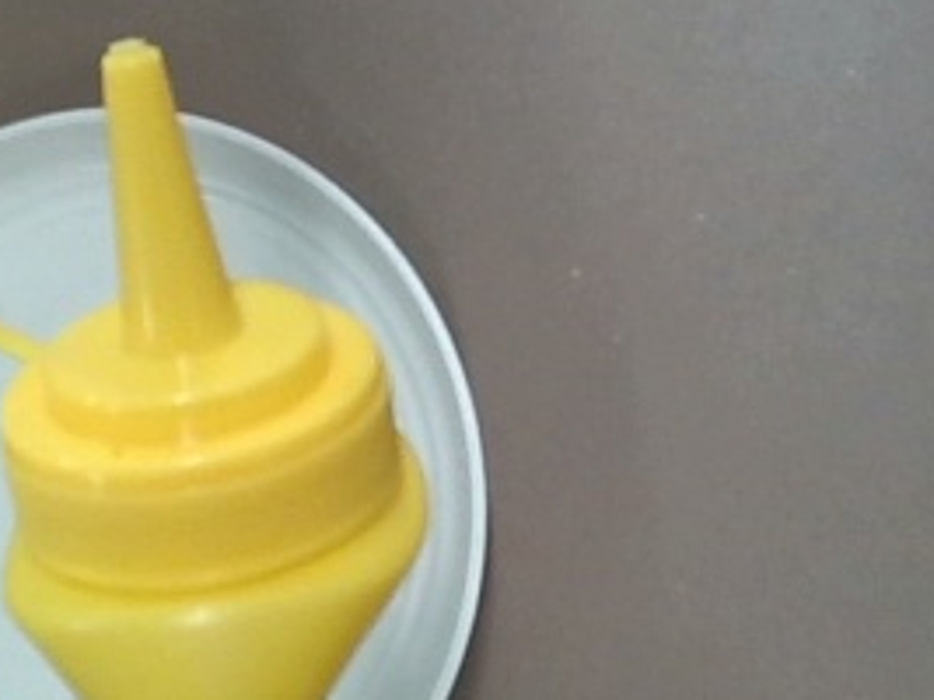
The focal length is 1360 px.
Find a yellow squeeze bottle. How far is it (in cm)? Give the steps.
Position in the image: (211, 467)
Endpoints: (16, 528), (365, 632)
Span in the image = √((365 − 16)² + (632 − 528)²) = 364 px
Real span ≈ 3.4 cm
Distance from the camera = focal length × real span ÷ span in the image = 1360 × 3.4 ÷ 364 = 12.7 cm
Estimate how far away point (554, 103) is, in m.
0.34
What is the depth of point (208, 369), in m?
0.13
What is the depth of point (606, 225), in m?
0.33
